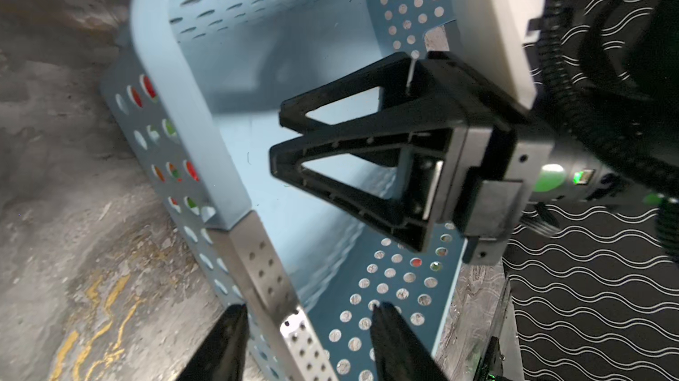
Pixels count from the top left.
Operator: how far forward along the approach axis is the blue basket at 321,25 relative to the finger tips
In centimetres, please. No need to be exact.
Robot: approximately 21 cm
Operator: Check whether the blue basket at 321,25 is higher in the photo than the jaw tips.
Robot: yes
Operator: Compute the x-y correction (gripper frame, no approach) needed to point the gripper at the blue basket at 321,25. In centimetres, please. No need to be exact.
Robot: right: 1 cm, up: 6 cm
